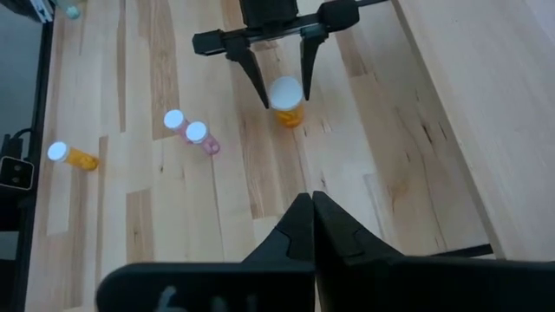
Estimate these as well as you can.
> Swiping on a touchscreen showing this image from the white cap seen at (286, 90) straight over to the small bottle seen at (62, 154), would the swipe go right or left?
1) right
2) left
2) left
> If a robot misplaced the white cap seen at (286, 90) onto the small bottle seen at (62, 154)'s location, which direction in the image fixes it, right or left?
1) left
2) right
2) right
